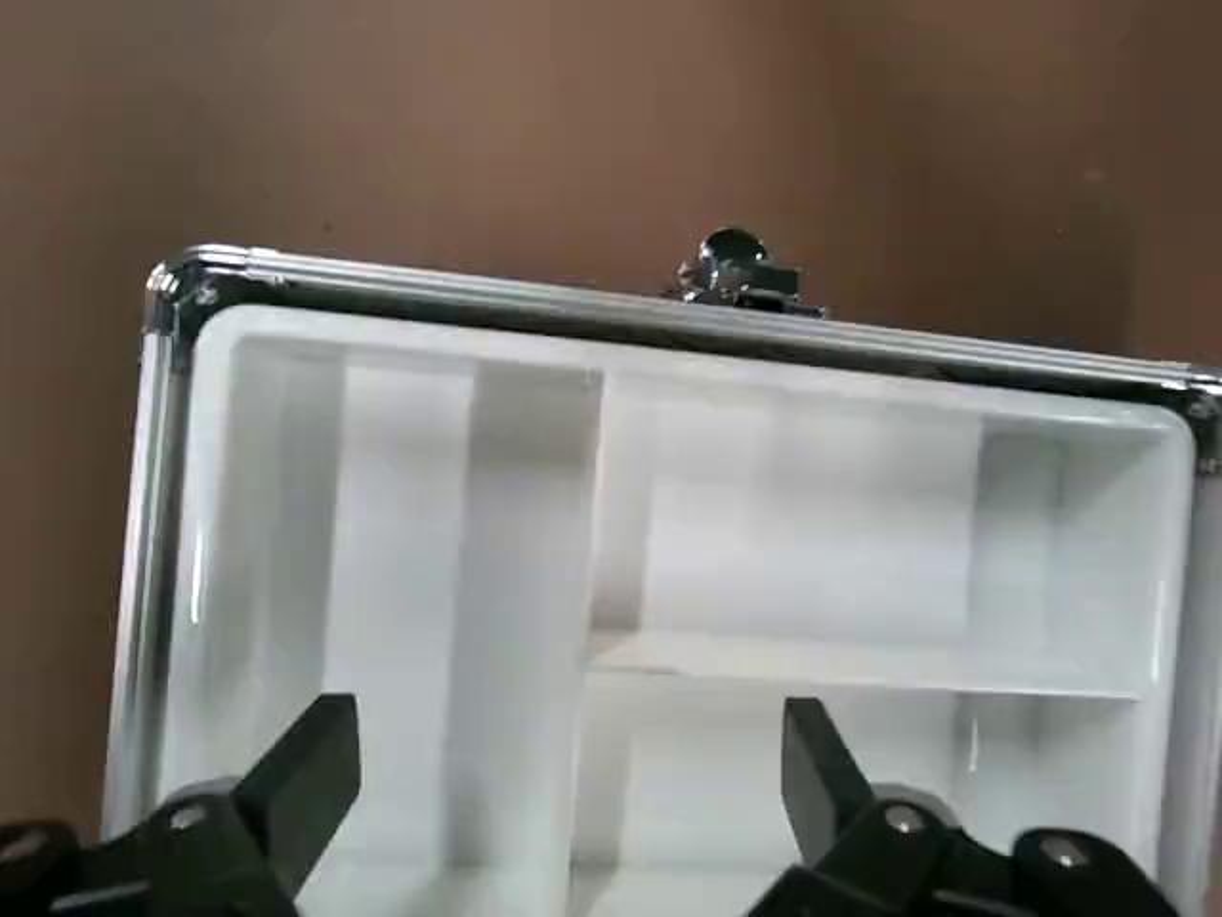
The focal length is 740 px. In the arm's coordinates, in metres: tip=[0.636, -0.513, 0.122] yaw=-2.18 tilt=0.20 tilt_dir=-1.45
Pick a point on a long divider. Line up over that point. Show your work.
Long divider: at (585, 705)
Where the gripper would land: (564, 667)
Error right in the image ≈ 0.005 m
Error up in the image ≈ -0.011 m
Image right, in the arm's axes = (cos(yaw), sin(yaw)) = (cos(-2.18), sin(-2.18)) = (-0.572, -0.820)
Image up, in the arm's axes = (-sin(yaw), cos(yaw)) = (0.820, -0.572)
Move = error right * image right + error up * image up = 0.005 * (-0.572, -0.820) + (-0.011) * (0.820, -0.572) = (-0.012, 0.002) m
New position = tip + move = (0.636, -0.513) + (-0.012, 0.002) = (0.624, -0.511) m
Distance to move = sqrt((-0.012)^2 + 0.002^2) = 0.012 m
Already lined up (within 0.02 m)? 0.012 < 0.02, so yes
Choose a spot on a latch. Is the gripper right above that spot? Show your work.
Latch: at (741, 276)
Where the gripper would land: (564, 667)
Error right in the image ≈ 0.038 m
Error up in the image ≈ 0.094 m
Image right, in the arm's axes = (cos(yaw), sin(yaw)) = (cos(-2.18), sin(-2.18)) = (-0.572, -0.820)
Image up, in the arm's axes = (-sin(yaw), cos(yaw)) = (0.820, -0.572)
Move = error right * image right + error up * image up = 0.038 * (-0.572, -0.820) + 0.094 * (0.820, -0.572) = (0.055, -0.085) m
New position = tip + move = (0.636, -0.513) + (0.055, -0.085) = (0.691, -0.598) m
Distance to move = sqrt(0.055^2 + (-0.085)^2) = 0.101 m
Lined up (within 0.02 m)? 0.101 >= 0.02, so no
